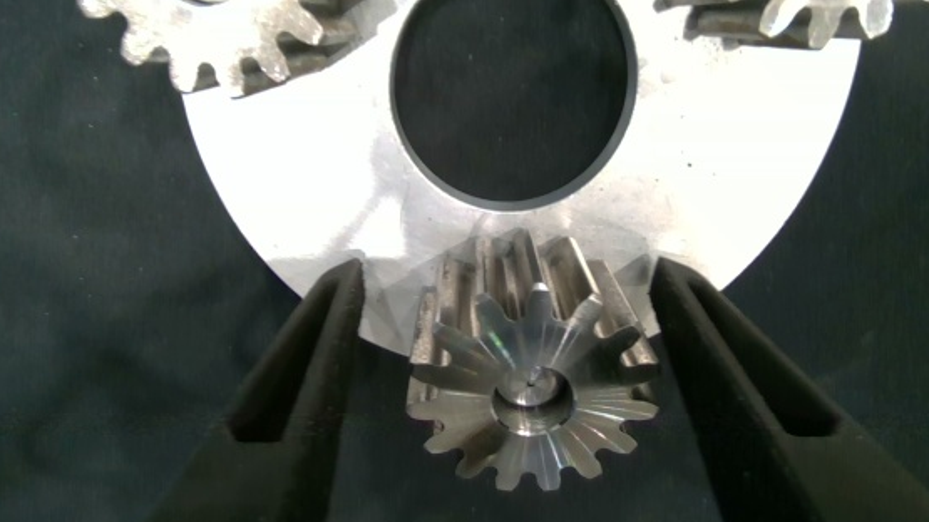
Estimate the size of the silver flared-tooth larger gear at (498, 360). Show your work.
Real span ≈ 4.5 cm
Opposite edges: (412, 360), (656, 360)
Span in pixels = 656 - 412 = 244 px
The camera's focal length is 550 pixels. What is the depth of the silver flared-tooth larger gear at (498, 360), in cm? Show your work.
Distance from the camera = focal length · real span / span in pixels = 550 · 4.5 / 244 = 10.1 cm
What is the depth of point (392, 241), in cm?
12.8
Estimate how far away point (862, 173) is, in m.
0.127
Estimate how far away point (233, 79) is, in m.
0.088
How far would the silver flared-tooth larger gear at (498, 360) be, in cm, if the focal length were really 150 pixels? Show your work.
Distance from the camera = focal length · real span / span in pixels = 150 · 4.5 / 244 = 2.8 cm
